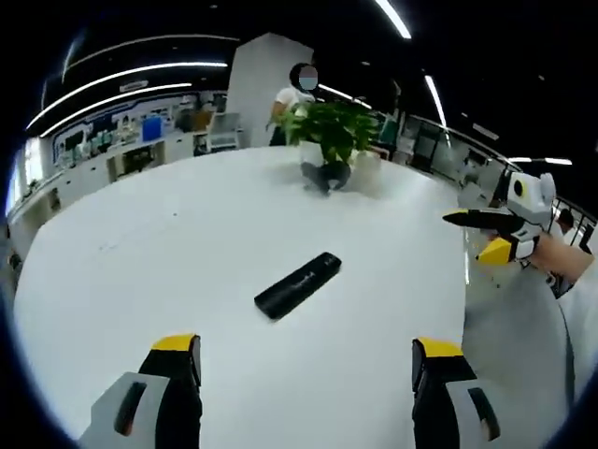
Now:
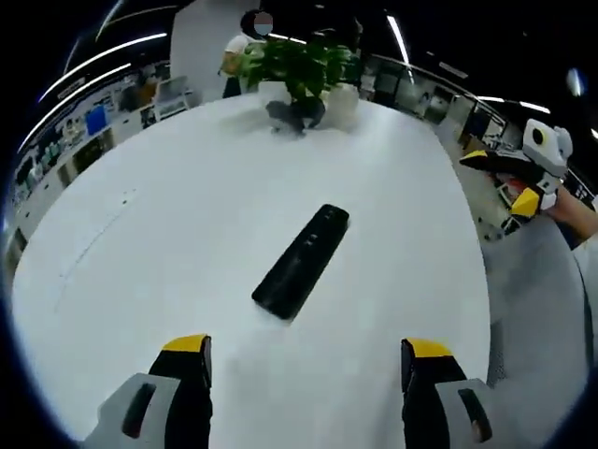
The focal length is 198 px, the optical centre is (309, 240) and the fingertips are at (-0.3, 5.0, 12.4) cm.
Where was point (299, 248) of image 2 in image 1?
[297, 278]
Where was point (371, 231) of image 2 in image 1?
[358, 276]
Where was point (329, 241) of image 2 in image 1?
[320, 279]
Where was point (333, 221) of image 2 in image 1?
[329, 266]
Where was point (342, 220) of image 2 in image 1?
[335, 266]
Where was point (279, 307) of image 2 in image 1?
[271, 309]
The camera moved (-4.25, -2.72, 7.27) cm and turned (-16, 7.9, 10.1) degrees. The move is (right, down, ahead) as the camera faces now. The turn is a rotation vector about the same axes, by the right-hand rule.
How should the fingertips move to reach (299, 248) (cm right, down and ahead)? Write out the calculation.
In image 1: (297, 278)
Lens distortion: small
With the camera's turn undone = (297, 278) rotated by (16, -7.9, -10.1) degrees = (272, 227)
Shift in x = 272 − 299 = -27 px
Pixels from centre = 272 − 309 = -37 px
Depth = (focal length × move right − pixels from centre × move ahead) ÷ shift = (198 × (-4.25) − (-37) × 7.27) ÷ (-27) = (-841.5 − (-268.99)) ÷ (-27) = -572.51 ÷ (-27) = 21.2 cm
Right of the camera = (x − centre x) × depth ÷ focal length = (299 − 309) × 21.2 ÷ 198 = -1.1 cm
Down from the camera = (y − centre y) × depth ÷ focal length = (248 − 240) × 21.2 ÷ 198 = 0.9 cm
Offset = (right, down, depth) − fingertips = (-1.1, 0.9, 21.2) − (-0.3, 5.0, 12.4) = (-0.8, -4.1, 8.8) cm
Between the fingers? no
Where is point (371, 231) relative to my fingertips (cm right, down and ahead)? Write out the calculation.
In image 1: (358, 276)
Lens distortion: small
With the camera's turn undone = (358, 276) rotated by (16, -7.9, -10.1) degrees = (330, 214)
Shift in x = 330 − 371 = -41 px
Pixels from centre = 330 − 309 = 21 px
Depth = (focal length × move right − pixels from centre × move ahead) ÷ shift = (198 × (-4.25) − 21 × 7.27) ÷ (-41) = (-841.5 − 152.67) ÷ (-41) = -994.17 ÷ (-41) = 24.2 cm
Right of the camera ≈ 7.9 cm
Down from the camera ≈ -1.2 cm
Offset = (right, down, depth) − fingertips = (7.9, -1.2, 24.2) − (-0.3, 5.0, 12.4) = (8.2, -6.2, 11.8) cm
Between the fingers? no
